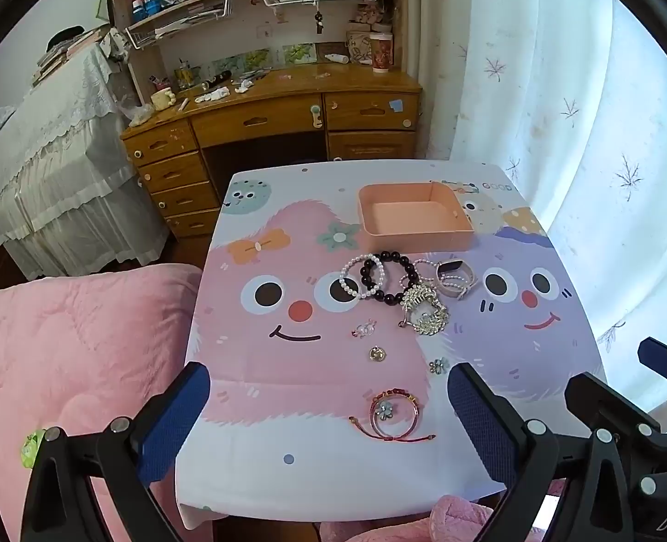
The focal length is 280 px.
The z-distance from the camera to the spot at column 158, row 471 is 5.8 centimetres.
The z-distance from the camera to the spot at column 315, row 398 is 31.8 centimetres.
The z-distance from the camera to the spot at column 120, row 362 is 47.4 centimetres.
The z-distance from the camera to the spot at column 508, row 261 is 42.6 centimetres.
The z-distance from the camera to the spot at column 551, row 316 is 35.7 centimetres.
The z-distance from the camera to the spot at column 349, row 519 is 22.6 centimetres.
